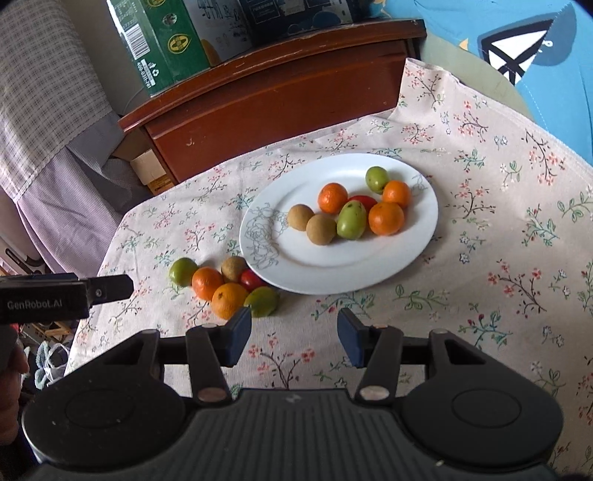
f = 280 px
Prompt: In a horizontally flipped copy of this photo, which side would the green fruit seen at (353, 214) be on compared with the red tomato seen at (250, 281), left or right?
Response: Left.

Prompt: Using column numbers that increase to the right, is the column of the red tomato seen at (250, 281) the bigger number compared with the green fruit seen at (353, 214)?
Response: No.

